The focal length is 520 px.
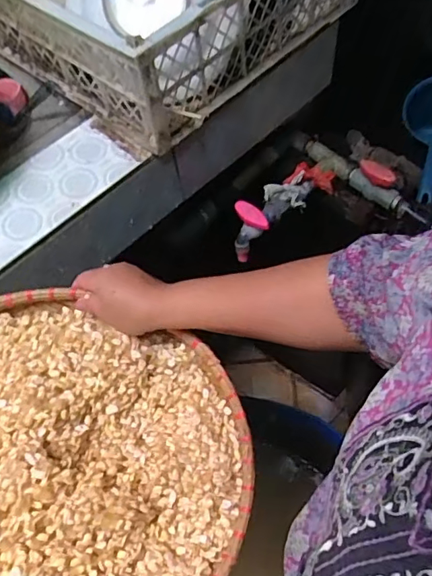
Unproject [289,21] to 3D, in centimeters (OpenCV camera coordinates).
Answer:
(9.9, -35.0, 71.0)

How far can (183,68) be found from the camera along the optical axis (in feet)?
2.025

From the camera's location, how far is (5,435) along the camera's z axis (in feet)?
1.553

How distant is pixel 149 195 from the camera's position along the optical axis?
2.240 ft

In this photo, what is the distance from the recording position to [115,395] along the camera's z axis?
1.747 ft

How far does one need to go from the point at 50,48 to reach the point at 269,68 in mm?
277

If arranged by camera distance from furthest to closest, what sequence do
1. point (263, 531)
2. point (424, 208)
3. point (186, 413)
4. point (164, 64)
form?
1. point (263, 531)
2. point (424, 208)
3. point (164, 64)
4. point (186, 413)

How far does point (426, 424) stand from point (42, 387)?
1.224 ft

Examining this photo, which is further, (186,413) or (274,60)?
(274,60)

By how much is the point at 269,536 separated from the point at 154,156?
0.763 meters

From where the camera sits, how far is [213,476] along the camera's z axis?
0.478 m

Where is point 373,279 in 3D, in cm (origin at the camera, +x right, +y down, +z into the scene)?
(12.3, -0.6, 40.1)

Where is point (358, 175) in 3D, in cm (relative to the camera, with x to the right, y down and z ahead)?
(21.6, -16.8, 78.4)

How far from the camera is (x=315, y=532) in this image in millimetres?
428

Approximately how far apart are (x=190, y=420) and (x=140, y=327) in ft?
0.347

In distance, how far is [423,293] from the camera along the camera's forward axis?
1.085 feet

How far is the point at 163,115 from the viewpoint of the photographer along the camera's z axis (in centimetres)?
63.4

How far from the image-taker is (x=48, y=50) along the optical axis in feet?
2.261

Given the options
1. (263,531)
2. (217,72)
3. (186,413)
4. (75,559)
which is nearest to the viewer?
(75,559)

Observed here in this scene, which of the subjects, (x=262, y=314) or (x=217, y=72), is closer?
(x=262, y=314)

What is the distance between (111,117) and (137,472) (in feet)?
1.431

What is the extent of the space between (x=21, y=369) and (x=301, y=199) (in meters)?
0.472

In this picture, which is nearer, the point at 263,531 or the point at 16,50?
the point at 16,50
